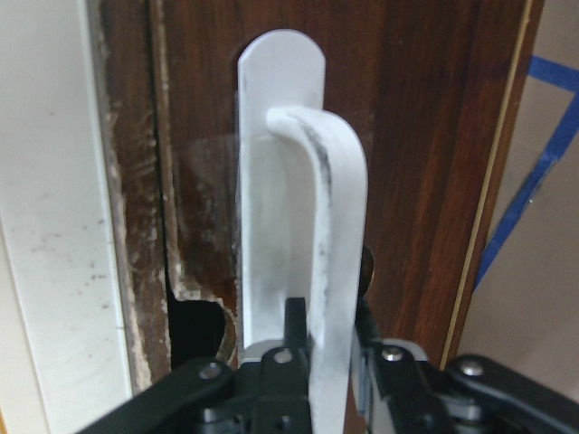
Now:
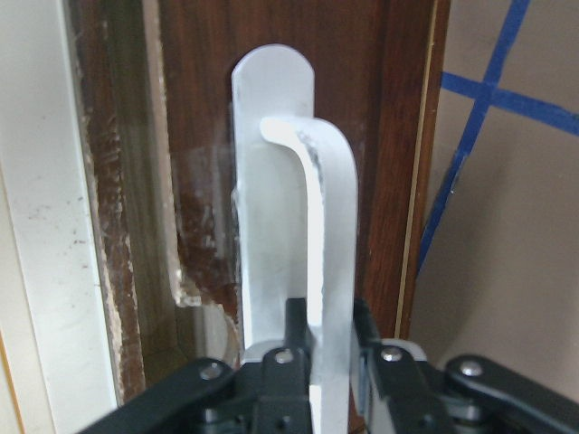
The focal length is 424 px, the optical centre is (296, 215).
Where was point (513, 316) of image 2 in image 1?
out of view
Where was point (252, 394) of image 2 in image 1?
on the gripper
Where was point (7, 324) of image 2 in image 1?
[5, 384]
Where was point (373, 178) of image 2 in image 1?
[444, 184]
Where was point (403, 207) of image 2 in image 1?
[469, 216]
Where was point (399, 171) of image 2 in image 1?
[471, 175]
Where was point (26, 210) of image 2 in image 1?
[28, 240]
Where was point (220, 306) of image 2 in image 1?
moved
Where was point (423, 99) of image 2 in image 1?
[508, 88]
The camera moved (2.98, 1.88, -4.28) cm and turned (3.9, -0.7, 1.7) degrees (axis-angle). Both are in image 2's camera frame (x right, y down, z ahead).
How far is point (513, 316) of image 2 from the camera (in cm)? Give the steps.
In image 1: out of view, so can't triangulate
Depth by eye ≈ 25.0 cm
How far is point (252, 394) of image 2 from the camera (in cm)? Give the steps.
In image 1: it moves with the camera, so can't triangulate
Depth by eye ≈ 8.6 cm
